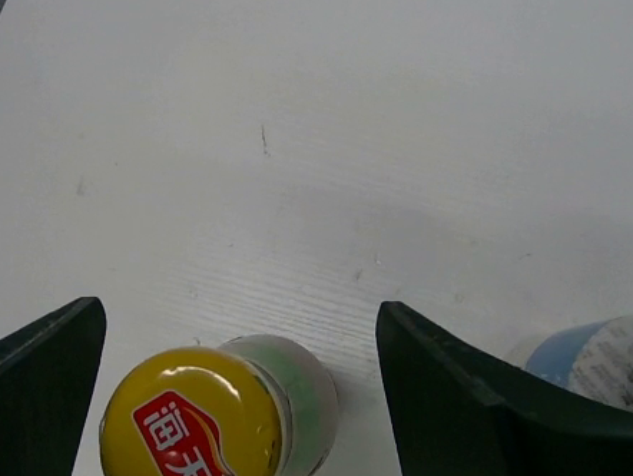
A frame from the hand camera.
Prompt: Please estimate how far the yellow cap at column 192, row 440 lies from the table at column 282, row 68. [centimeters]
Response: 26.5 cm

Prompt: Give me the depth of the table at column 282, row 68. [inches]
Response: 12.7 in

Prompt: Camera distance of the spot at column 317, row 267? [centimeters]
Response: 29.2 cm

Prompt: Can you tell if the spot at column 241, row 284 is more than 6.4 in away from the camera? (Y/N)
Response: Y

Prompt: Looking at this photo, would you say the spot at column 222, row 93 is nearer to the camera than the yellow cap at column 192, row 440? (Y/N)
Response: N

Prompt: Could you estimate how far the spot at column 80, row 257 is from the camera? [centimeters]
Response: 29.6 cm

